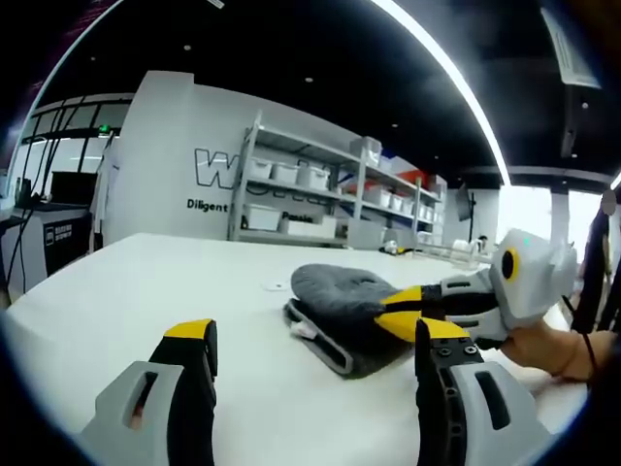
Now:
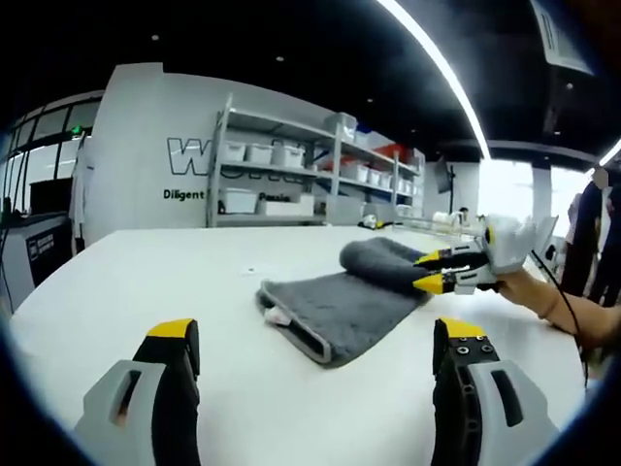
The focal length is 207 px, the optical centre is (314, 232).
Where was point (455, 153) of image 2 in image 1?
[476, 180]
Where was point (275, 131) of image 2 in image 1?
[301, 152]
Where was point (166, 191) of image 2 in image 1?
[190, 201]
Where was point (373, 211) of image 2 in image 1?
[393, 236]
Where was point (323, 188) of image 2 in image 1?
[346, 212]
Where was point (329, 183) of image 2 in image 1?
[352, 207]
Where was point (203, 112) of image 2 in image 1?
[231, 126]
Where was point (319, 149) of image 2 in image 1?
[344, 172]
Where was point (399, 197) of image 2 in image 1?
[420, 224]
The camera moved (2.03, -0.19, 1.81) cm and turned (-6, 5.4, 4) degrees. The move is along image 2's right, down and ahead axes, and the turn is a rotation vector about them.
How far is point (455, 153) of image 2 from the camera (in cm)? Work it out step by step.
Match in image 1: (476, 180)
Lens distortion: too large to triangulate
Depth by eye: about 456.1 cm
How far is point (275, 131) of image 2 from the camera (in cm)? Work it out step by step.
Match in image 1: (301, 152)
Lens distortion: too large to triangulate
Depth by eye: about 251.5 cm
